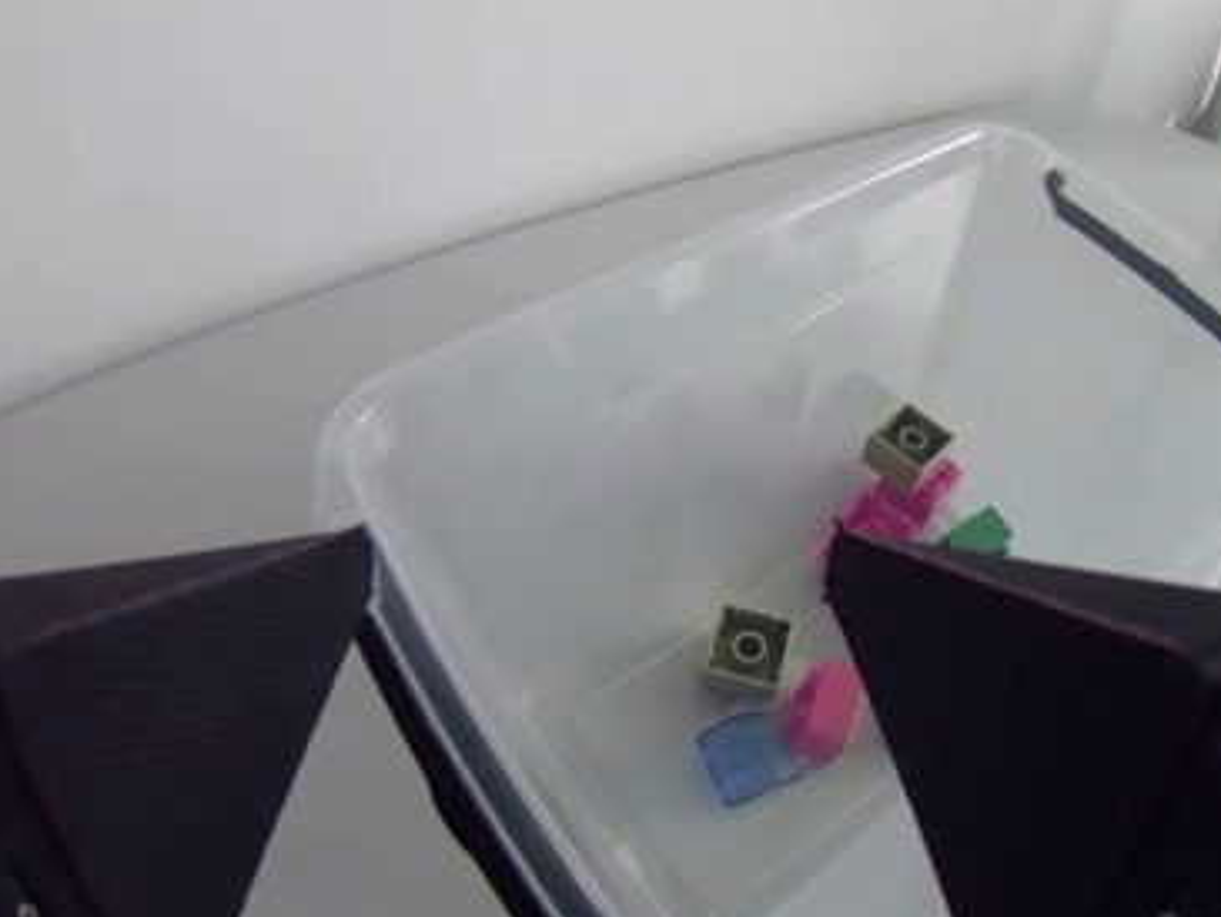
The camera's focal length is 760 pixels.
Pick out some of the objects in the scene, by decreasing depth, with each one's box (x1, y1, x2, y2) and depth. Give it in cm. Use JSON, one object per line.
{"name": "pink toy block", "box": [840, 492, 920, 542], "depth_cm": 32.4}
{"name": "green toy block", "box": [943, 505, 1014, 556], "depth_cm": 29.7}
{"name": "green toy block", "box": [702, 606, 793, 699], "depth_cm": 28.5}
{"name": "blue translucent block", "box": [699, 713, 803, 807], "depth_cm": 26.0}
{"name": "pink toy block", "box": [786, 659, 866, 763], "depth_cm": 25.0}

